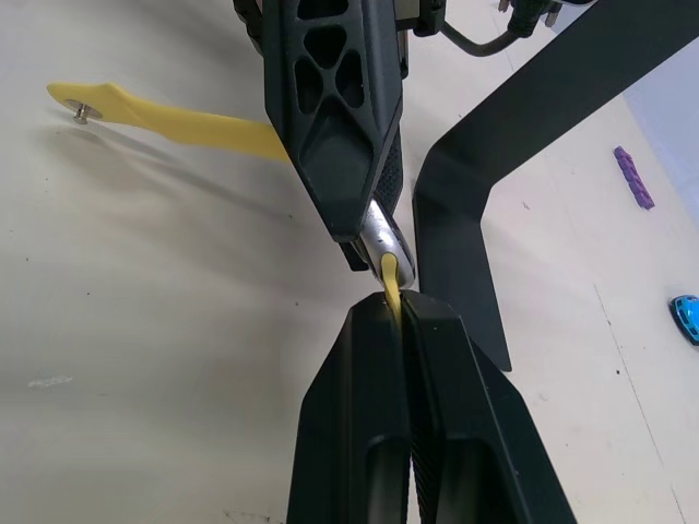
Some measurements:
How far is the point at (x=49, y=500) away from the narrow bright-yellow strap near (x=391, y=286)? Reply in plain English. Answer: 0.090 m or so.
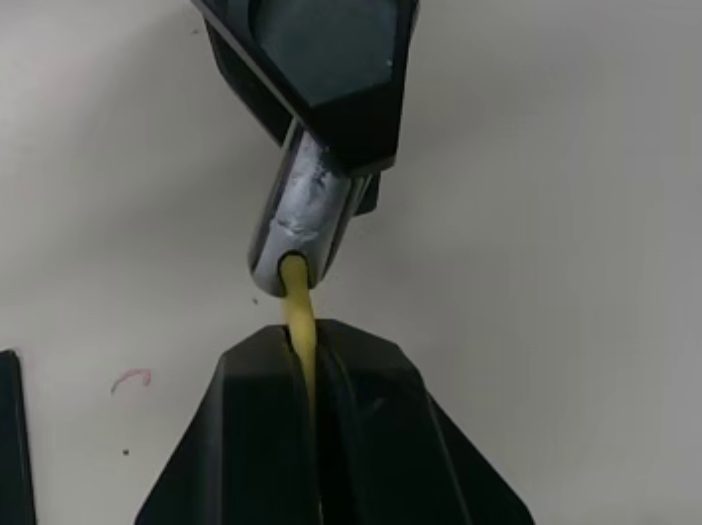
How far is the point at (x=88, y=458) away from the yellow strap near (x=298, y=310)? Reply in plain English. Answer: 0.112 m or so.
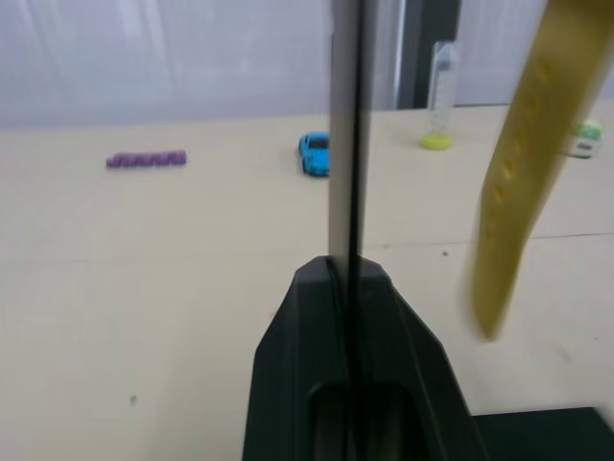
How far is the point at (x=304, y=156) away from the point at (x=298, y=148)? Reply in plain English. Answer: 0.053 m or so.
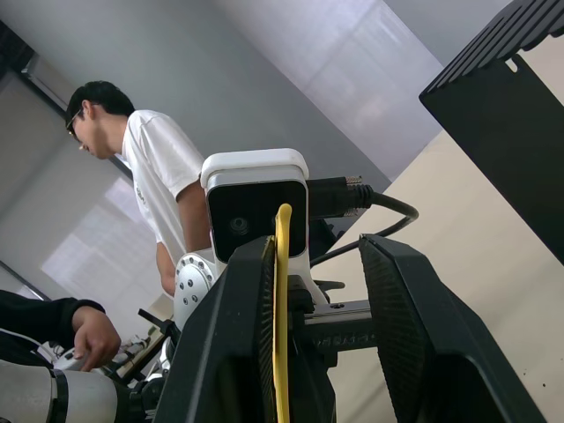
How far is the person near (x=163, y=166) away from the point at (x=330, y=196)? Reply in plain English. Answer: 0.981 m or so.
